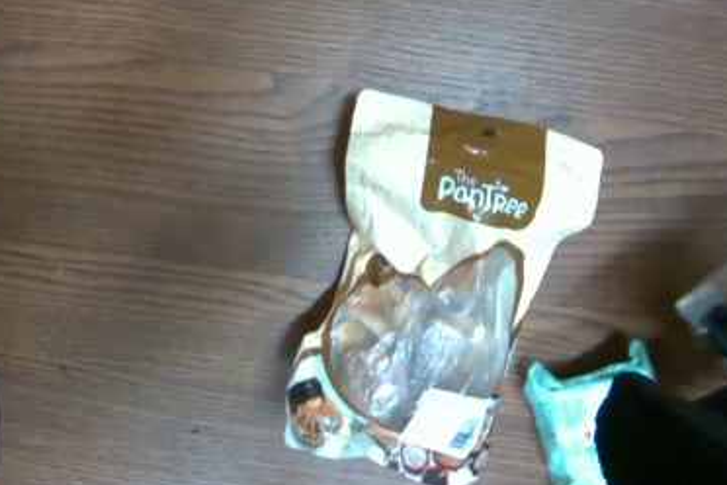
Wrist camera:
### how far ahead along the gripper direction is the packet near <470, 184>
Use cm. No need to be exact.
That'd be 24 cm.

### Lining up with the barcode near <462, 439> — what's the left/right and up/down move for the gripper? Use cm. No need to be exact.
Move 10 cm to the right and 23 cm down to align with the barcode near <462, 439>.

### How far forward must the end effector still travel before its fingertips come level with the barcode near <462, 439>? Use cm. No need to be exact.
Estimated 20 cm.

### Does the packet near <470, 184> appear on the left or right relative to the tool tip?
Right, I think.

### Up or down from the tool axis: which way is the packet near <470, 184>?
In the gripper's own frame, pointing straight at the packet near <470, 184> requires the gripper to move down.

